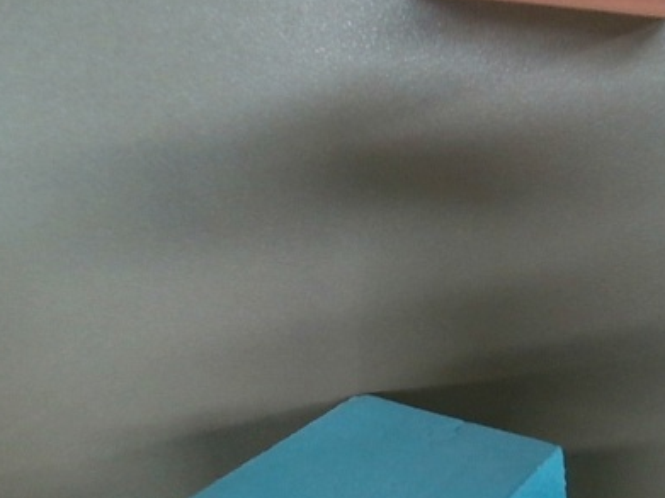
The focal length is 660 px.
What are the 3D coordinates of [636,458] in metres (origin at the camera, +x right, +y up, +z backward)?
(0.082, -0.057, -0.167)

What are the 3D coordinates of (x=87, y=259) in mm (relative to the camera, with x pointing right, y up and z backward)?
(-62, -3, -178)

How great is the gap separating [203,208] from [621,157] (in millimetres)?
102

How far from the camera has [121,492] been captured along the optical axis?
0.195 metres

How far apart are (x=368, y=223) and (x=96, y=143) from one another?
0.226 ft

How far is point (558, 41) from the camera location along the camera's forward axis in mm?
145

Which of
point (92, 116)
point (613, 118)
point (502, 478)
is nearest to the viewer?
point (502, 478)

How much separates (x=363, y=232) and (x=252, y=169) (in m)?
0.031

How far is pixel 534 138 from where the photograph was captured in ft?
0.496

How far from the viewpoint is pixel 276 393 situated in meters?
0.179

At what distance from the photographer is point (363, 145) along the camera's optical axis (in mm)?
158

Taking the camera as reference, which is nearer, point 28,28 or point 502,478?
point 502,478

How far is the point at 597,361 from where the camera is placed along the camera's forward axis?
0.162 meters

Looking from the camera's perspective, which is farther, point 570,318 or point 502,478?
point 570,318

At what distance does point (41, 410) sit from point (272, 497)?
8.7 centimetres

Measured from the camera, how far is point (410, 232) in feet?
0.531

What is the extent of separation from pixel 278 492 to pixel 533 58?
11.1 centimetres

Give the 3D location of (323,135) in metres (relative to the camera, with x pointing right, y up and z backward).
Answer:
(-0.002, 0.027, -0.159)

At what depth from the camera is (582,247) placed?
156 mm

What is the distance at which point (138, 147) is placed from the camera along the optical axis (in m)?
0.168

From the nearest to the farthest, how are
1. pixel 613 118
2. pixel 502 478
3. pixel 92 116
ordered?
pixel 502 478 → pixel 613 118 → pixel 92 116

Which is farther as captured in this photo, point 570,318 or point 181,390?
point 181,390

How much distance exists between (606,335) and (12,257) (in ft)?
0.506
